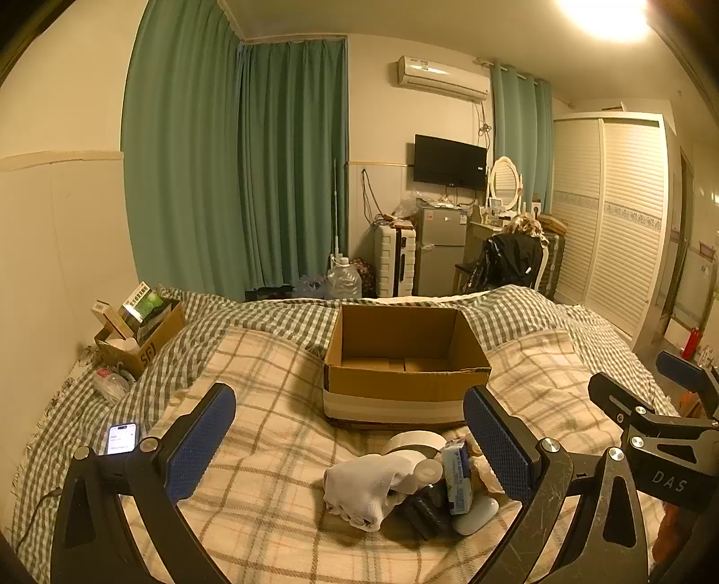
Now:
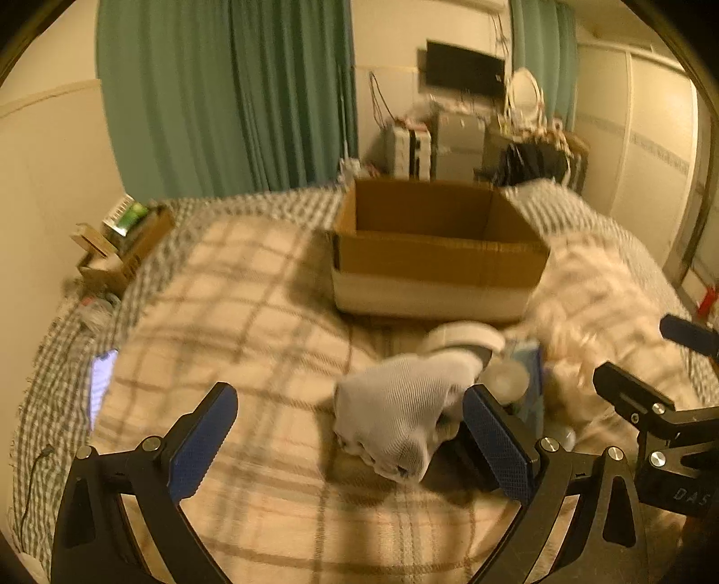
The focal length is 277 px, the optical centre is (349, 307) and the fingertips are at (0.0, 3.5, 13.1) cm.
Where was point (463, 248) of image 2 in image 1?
[419, 374]
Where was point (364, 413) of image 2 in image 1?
[343, 488]
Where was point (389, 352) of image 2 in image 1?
[365, 448]
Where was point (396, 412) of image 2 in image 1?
[362, 488]
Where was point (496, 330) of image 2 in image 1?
[439, 434]
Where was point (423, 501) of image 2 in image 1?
[384, 546]
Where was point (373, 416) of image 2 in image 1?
[348, 490]
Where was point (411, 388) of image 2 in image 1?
[371, 474]
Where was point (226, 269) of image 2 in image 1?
[239, 379]
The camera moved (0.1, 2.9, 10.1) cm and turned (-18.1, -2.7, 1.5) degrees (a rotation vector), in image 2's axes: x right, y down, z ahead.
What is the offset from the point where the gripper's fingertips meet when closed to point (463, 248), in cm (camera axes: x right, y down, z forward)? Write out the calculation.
Match in image 1: (419, 374)
Lens distortion: too large to triangulate
Depth ≈ 22.3 cm
Right of the camera ≈ 10.0 cm
Down from the camera ≈ -5.2 cm
Offset = (right, down, depth) - fingertips = (10.0, -5.2, 22.3) - (0.0, 3.5, 13.1) = (10.0, -8.7, 9.2) cm
Between the fingers? no
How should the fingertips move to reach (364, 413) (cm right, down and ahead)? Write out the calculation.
Match in image 1: (343, 488)
Lens distortion: too large to triangulate
Depth ≈ 14.3 cm
Right of the camera ≈ 0.8 cm
Down from the camera ≈ 5.7 cm
Offset = (right, down, depth) - fingertips = (0.8, 5.7, 14.3) - (0.0, 3.5, 13.1) = (0.8, 2.2, 1.2) cm
Between the fingers? no
